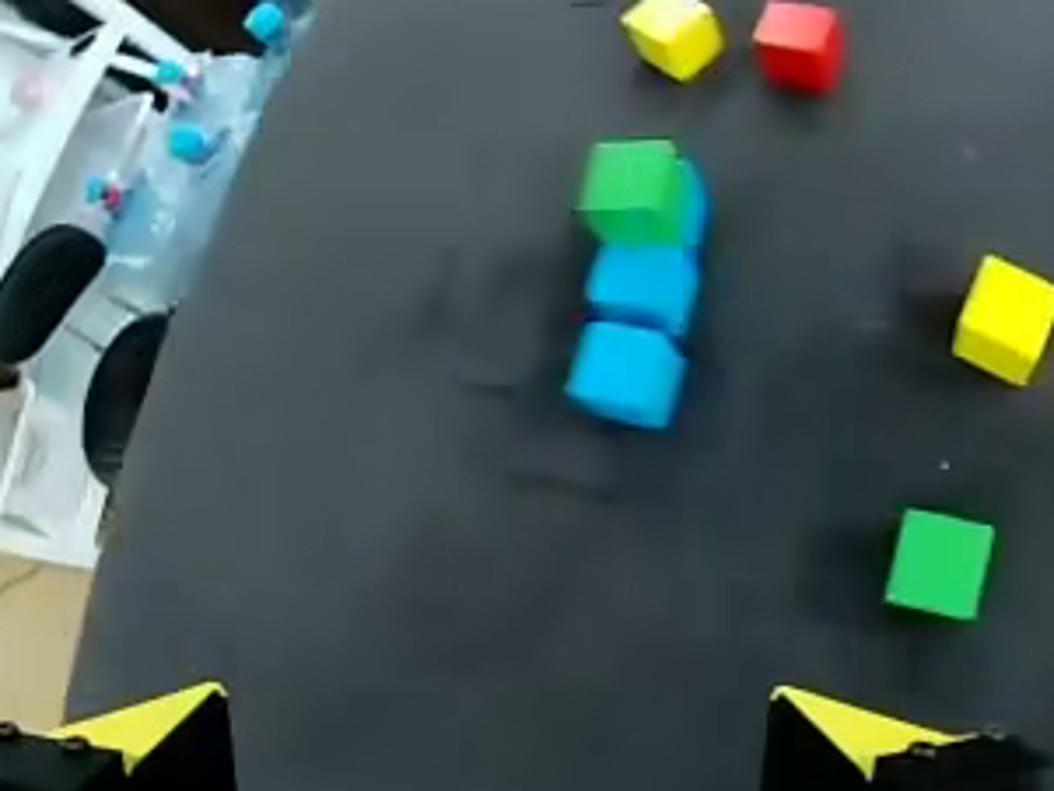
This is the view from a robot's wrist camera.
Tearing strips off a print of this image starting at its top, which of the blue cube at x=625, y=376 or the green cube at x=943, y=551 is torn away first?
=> The blue cube
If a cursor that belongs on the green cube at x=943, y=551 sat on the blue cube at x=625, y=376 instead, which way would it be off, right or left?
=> Left
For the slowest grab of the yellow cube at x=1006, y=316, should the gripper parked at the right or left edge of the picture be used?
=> Left
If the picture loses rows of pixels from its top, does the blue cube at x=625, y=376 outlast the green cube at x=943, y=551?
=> No
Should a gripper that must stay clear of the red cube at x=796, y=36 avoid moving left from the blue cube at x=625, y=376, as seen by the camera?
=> No
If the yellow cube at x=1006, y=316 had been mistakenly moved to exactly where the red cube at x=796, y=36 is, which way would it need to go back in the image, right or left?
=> Right
